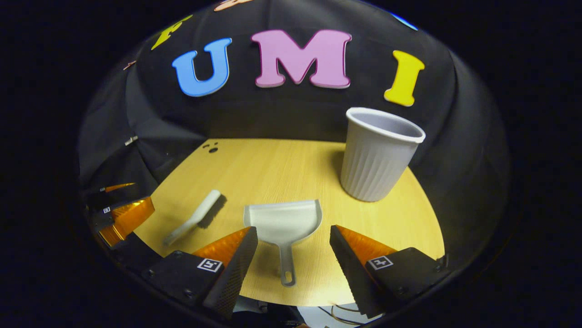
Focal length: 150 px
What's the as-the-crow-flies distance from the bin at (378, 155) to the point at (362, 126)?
8.2 cm

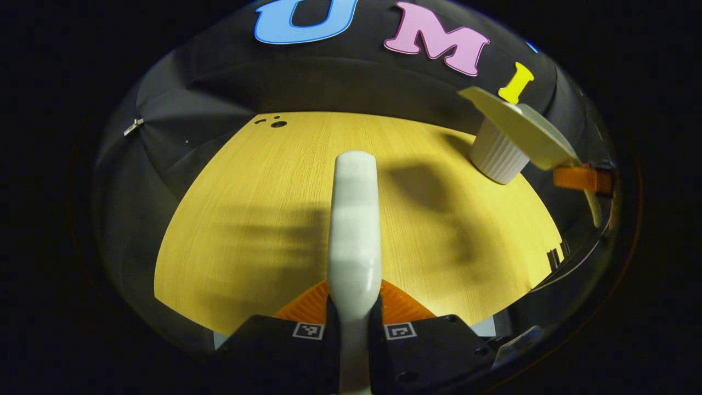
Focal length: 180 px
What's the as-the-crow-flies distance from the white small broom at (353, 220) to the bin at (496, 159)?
47.7 cm

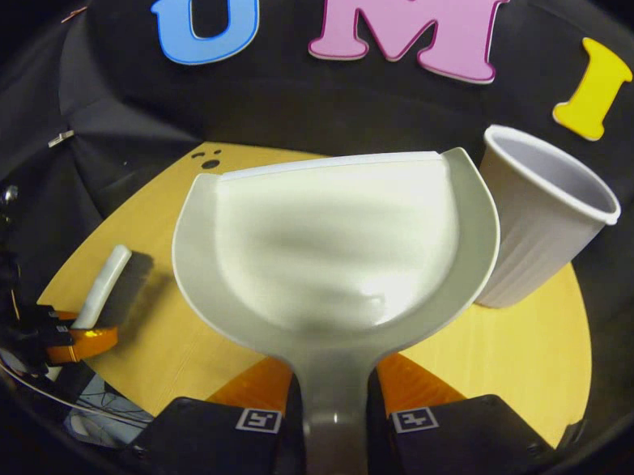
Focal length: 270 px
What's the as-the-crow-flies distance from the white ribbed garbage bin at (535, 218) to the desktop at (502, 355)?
23.9 cm

